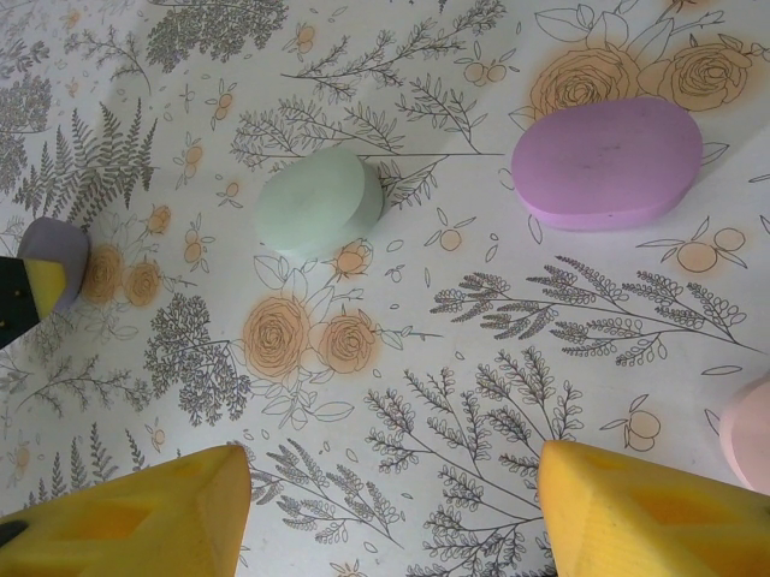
aligned with the mint-green case located at [319, 202] within 0.9 inches? no
how far is the hand from the lilac case located at [54, 245] at the finger tips about 11.3 inches
From the tips of the fingers, how far is it to the purple case located at [608, 162]? about 4.7 inches
Project the fingertip-to-pink case located at [751, 433] vector onto the approach axis: how long is it? about 1.1 inches
